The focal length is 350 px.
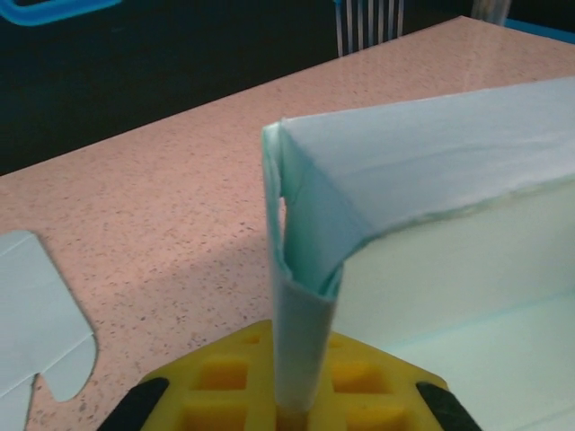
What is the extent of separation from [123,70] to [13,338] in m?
0.317

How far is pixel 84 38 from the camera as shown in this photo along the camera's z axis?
39.1 centimetres

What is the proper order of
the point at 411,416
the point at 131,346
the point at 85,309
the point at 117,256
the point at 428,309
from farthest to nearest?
1. the point at 117,256
2. the point at 85,309
3. the point at 131,346
4. the point at 428,309
5. the point at 411,416

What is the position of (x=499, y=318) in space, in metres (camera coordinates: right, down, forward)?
(0.118, 0.058, 0.194)

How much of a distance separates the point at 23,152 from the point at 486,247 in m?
0.507

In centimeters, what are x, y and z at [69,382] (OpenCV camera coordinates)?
(-14.2, 11.0, 22.6)

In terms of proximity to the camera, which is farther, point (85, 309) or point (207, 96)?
point (207, 96)

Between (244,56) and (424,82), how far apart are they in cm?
24.1

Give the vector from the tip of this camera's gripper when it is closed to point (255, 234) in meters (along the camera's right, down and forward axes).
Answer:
(-0.028, -0.017, 0.205)

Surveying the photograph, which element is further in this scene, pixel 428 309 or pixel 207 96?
pixel 207 96

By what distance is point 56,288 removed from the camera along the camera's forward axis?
0.281 metres

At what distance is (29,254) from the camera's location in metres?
0.313

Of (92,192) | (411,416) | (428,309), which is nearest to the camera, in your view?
(411,416)

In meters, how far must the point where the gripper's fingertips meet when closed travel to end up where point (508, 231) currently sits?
0.115

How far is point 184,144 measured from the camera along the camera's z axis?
42.3cm

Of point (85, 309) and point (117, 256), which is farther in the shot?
point (117, 256)

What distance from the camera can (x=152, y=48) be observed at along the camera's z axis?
425 mm

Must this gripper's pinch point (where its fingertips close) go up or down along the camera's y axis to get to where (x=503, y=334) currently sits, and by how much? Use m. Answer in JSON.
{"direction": "down", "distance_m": 0.031}

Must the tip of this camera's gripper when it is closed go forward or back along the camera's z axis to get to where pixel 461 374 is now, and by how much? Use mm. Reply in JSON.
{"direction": "forward", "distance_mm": 88}

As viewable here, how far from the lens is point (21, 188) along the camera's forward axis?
0.408 m

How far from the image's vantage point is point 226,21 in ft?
1.455

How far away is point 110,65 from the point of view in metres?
0.416

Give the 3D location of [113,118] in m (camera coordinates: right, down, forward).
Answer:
(-0.226, -0.126, 0.451)

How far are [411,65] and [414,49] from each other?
0.055m

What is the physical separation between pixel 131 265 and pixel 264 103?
0.909 ft

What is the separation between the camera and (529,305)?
19.6 centimetres

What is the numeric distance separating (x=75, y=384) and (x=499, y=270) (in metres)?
0.260
